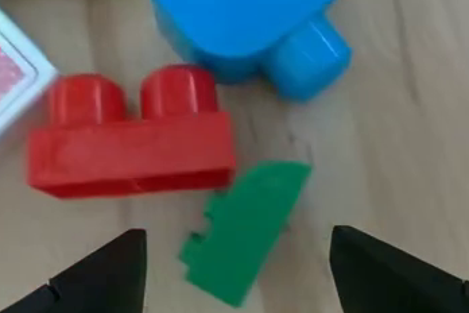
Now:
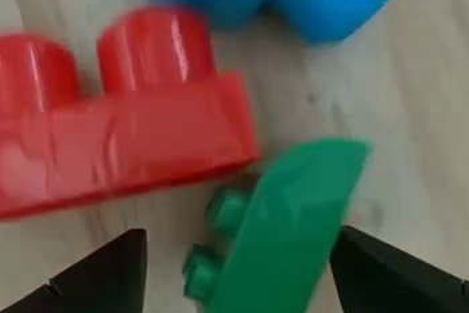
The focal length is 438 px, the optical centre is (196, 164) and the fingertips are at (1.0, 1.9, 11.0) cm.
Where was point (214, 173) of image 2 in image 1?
[206, 176]
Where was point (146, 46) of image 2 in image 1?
[171, 89]
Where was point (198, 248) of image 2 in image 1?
[193, 232]
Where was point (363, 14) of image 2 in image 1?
[321, 81]
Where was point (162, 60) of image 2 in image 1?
[181, 98]
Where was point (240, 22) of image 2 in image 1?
[237, 80]
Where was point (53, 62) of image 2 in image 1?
[110, 94]
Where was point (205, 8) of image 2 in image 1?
[212, 69]
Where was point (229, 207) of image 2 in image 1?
[213, 201]
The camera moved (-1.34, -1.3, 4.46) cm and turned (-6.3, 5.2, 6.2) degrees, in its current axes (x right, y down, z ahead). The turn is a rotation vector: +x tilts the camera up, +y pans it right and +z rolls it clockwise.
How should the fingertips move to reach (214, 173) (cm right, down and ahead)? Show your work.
Match in image 1: (206, 176)
Lens distortion: small
With the camera's turn undone = (206, 176) rotated by (6.3, -5.2, -6.2) degrees = (165, 129)
Parallax in x = 165 - 214 = -49 px
Pixels from centre = 165 - 196 = -31 px
Depth = (focal length * move right - pixels from centre * move ahead) / parallax = (438 * (-1.34) - (-31) * 4.46) / (-49) = (-586.92 - (-138.26)) / (-49) = -448.66 / (-49) = 9.2 cm
Right of the camera = (x - centre x) * depth / focal length = (214 - 196) * 9.2 / 438 = 0.4 cm
Down from the camera = (y - centre y) * depth / focal length = (173 - 164) * 9.2 / 438 = 0.2 cm
Offset = (right, down, depth) - fingertips = (0.4, 0.2, 9.2) - (1.0, 1.9, 11.0) = (-0.6, -1.7, -1.8) cm
Between the fingers? no
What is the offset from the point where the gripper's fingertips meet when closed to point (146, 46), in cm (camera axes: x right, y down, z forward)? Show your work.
Match in image 1: (171, 89)
Lens distortion: small
With the camera's turn undone = (171, 89) rotated by (6.3, -5.2, -6.2) degrees = (119, 43)
Parallax in x = 119 - 146 = -27 px
Pixels from centre = 119 - 196 = -77 px
Depth = (focal length * move right - pixels from centre * move ahead) / parallax = (438 * (-1.34) - (-77) * 4.46) / (-27) = (-586.92 - (-343.42)) / (-27) = -243.5 / (-27) = 9.0 cm
Right of the camera = (x - centre x) * depth / focal length = (146 - 196) * 9.0 / 438 = -1.0 cm
Down from the camera = (y - centre y) * depth / focal length = (46 - 164) * 9.0 / 438 = -2.4 cm
Offset = (right, down, depth) - fingertips = (-1.0, -2.4, 9.0) - (1.0, 1.9, 11.0) = (-2.0, -4.3, -2.0) cm
Between the fingers? no
